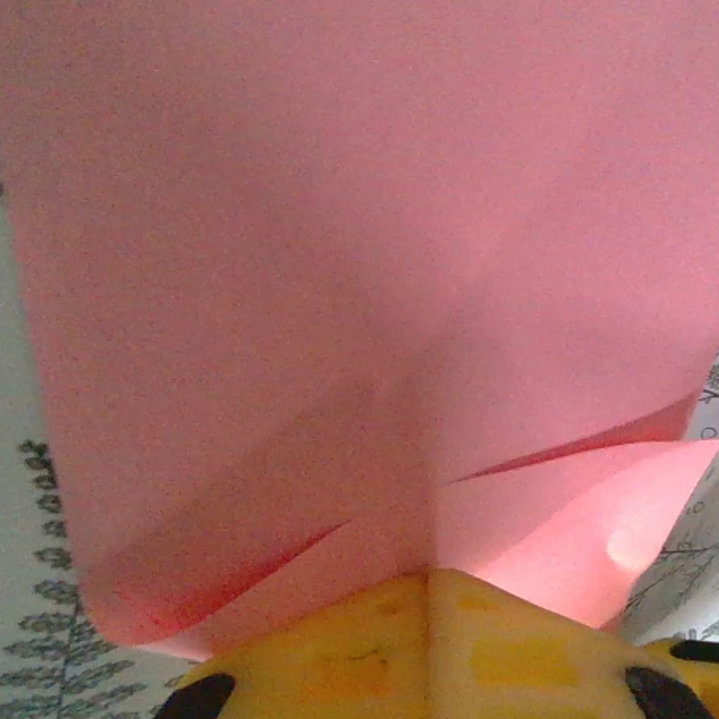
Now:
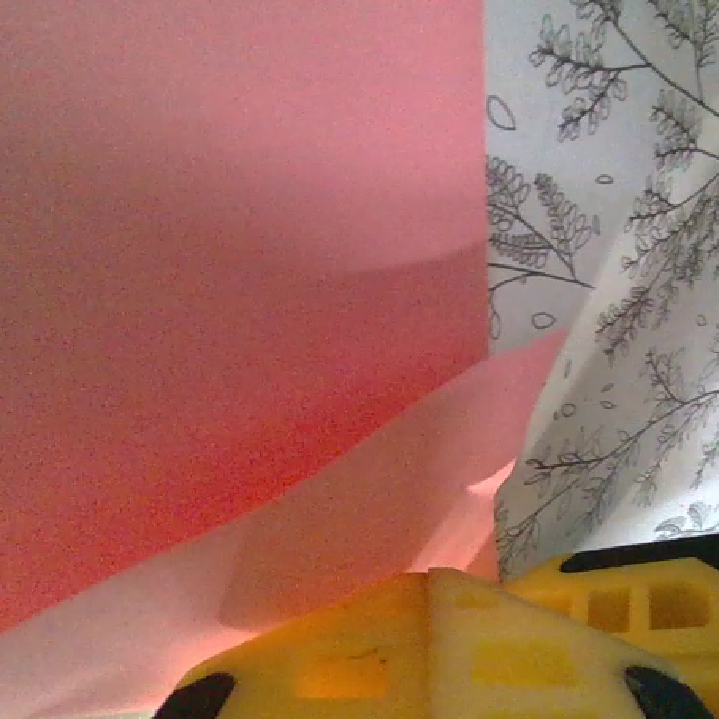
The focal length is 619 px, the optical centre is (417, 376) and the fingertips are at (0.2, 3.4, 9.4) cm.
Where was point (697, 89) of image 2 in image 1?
out of view
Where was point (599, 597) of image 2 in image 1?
[711, 690]
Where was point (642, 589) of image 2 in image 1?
out of view
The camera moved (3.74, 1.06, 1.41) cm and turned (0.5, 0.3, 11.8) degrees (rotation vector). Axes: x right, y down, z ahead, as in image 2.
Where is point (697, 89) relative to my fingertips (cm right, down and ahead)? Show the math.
Match in image 1: out of view, so can't triangulate
Estimated depth ~ 12.0 cm
Right of the camera = (x - centre x) * depth / focal length = (697 - 417) * 12.0 / 619 = 5.4 cm
Down from the camera = (y - centre y) * depth / focal length = (89 - 376) * 12.0 / 619 = -5.6 cm
From the fingertips = (right, down, depth) - fingertips = (5.4, -5.6, 12.0) - (0.2, 3.4, 9.4) = (5.2, -9.0, 2.6) cm
Would closing now pinch that exact spot? no
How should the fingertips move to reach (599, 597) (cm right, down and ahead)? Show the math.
Match in image 1: (711, 690)
Lens distortion: small
Without the rotation = (711, 690) rotated by (-0.5, -0.3, -11.8) degrees = (767, 629)
Disparity in x = 767 - 599 = 168 px
Pixels from centre = 767 - 417 = 350 px
Depth = (focal length * move right - pixels from centre * move ahead) / disparity = (619 * 3.74 - 350 * 1.41) / 168 = (2315.06 - 493.5) / 168 = 1821.56 / 168 = 10.8 cm
Right of the camera = (x - centre x) * depth / focal length = (599 - 417) * 10.8 / 619 = 3.2 cm
Down from the camera = (y - centre y) * depth / focal length = (597 - 376) * 10.8 / 619 = 3.9 cm
From the fingertips = (right, down, depth) - fingertips = (3.2, 3.9, 10.8) - (0.2, 3.4, 9.4) = (3.0, 0.5, 1.4) cm
Would closing now pinch that exact spot? maybe
